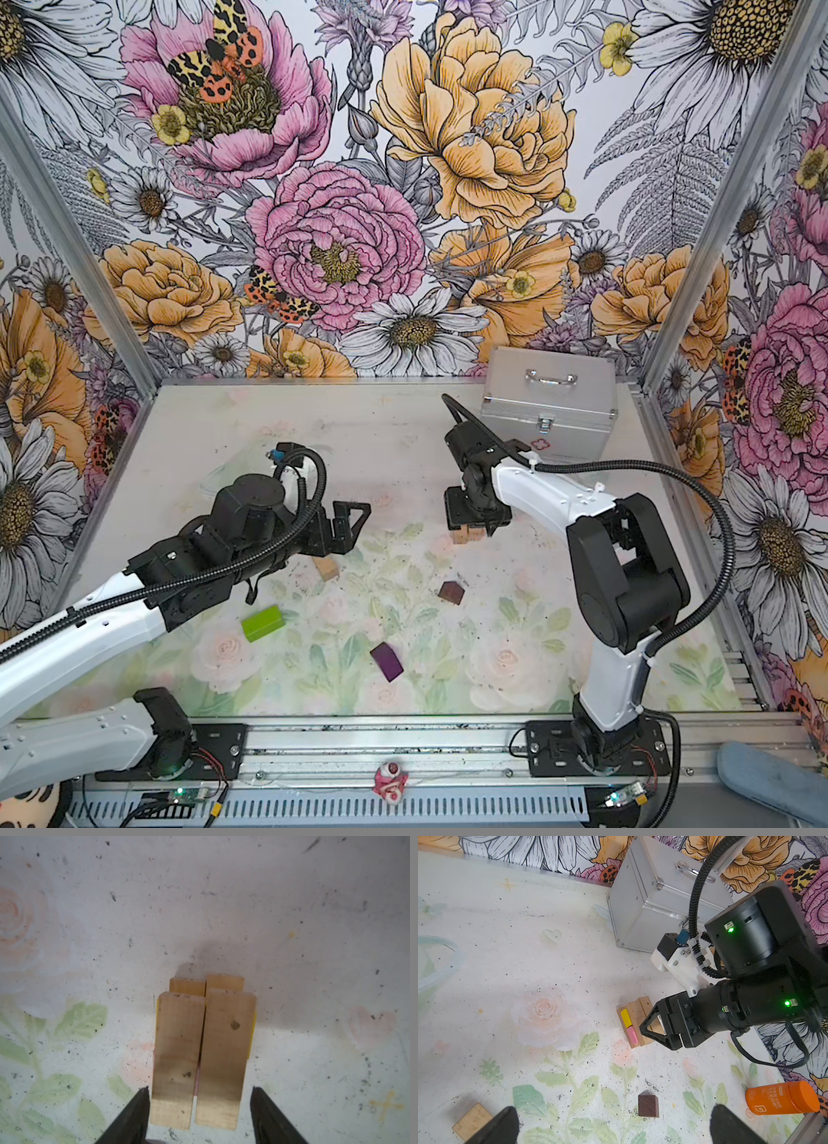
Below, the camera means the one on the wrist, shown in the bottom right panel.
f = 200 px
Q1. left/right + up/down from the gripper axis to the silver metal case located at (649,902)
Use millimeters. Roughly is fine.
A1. 68 millimetres to the right, 77 millimetres up

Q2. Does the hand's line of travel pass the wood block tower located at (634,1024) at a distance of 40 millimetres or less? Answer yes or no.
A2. no

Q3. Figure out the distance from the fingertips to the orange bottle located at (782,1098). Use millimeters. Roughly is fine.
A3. approximately 447 millimetres

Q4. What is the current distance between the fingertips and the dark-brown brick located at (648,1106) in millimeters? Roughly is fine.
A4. approximately 260 millimetres

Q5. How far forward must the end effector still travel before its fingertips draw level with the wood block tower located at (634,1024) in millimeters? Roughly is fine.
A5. approximately 238 millimetres

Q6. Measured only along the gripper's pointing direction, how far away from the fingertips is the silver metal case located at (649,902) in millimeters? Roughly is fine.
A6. approximately 358 millimetres

